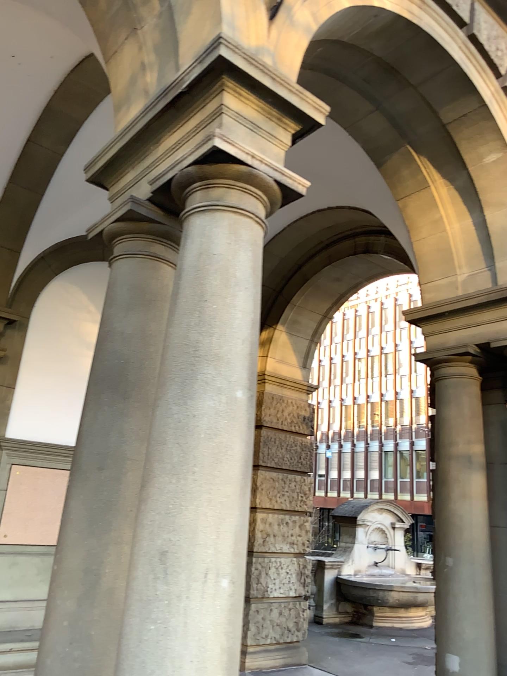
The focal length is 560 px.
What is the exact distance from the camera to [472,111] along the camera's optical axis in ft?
13.6

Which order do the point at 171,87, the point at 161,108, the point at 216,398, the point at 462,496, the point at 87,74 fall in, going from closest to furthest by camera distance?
the point at 216,398 → the point at 171,87 → the point at 161,108 → the point at 462,496 → the point at 87,74

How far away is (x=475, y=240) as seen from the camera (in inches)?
178

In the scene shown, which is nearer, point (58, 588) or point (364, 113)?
point (58, 588)

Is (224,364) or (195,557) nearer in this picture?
(195,557)

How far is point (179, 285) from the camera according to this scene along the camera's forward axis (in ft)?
7.22

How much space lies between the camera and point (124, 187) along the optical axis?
295cm

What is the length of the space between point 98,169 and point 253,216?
1.21m

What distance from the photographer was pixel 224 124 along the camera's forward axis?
232cm

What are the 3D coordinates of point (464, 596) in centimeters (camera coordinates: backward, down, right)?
(-406, 193, 154)

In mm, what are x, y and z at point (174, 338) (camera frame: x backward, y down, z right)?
(-2113, 27, -295)

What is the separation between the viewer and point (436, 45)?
379 centimetres

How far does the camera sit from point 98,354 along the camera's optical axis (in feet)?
8.73

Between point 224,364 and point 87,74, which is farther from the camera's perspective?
point 87,74

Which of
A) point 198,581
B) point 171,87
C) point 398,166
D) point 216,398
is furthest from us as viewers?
point 398,166

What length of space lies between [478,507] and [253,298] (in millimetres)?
2938

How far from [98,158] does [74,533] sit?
6.37ft

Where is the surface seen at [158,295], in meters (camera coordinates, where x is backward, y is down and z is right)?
(-2.72, -0.17, -0.46)

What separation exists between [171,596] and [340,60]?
11.9 feet

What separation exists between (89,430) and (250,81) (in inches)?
65.5

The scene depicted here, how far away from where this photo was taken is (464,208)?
4590 mm

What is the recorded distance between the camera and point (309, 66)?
13.3 feet

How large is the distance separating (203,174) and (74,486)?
1.44 metres
